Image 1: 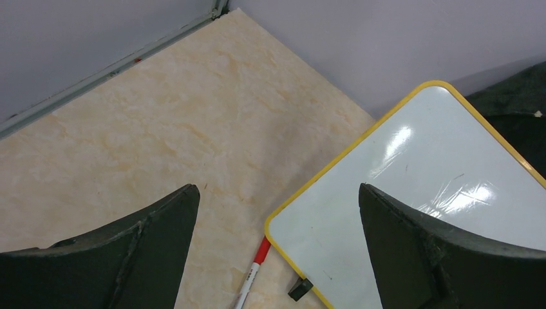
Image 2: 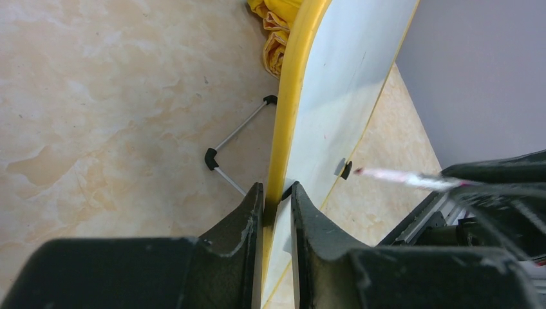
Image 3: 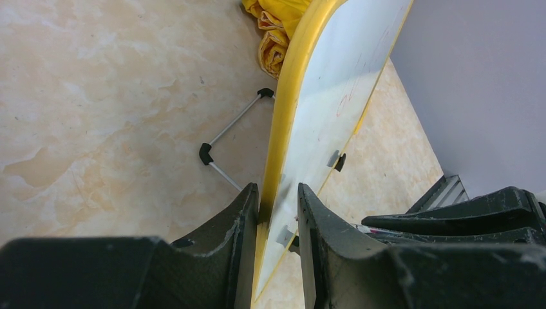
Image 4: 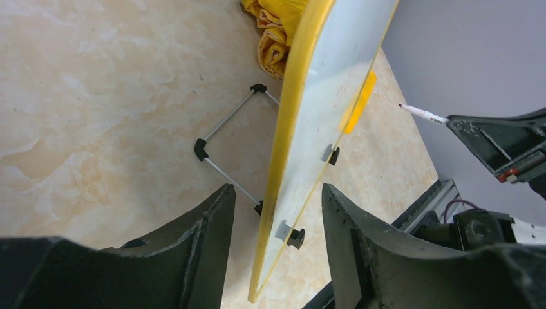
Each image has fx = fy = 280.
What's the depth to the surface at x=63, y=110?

243 mm

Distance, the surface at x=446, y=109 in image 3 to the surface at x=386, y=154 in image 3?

313 mm

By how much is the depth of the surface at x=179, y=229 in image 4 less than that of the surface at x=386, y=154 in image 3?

491 mm

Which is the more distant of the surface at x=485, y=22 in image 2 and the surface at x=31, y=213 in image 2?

the surface at x=485, y=22 in image 2

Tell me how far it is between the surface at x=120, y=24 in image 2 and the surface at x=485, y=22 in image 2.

776 mm

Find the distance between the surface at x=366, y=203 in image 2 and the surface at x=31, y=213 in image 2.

433 mm

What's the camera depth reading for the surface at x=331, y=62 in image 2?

119 mm

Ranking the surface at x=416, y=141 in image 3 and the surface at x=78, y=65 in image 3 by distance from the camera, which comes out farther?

the surface at x=416, y=141 in image 3

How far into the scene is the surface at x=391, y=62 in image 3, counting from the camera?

760 mm

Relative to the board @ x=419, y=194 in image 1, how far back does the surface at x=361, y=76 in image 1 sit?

282 mm

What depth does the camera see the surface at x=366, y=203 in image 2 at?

476 mm

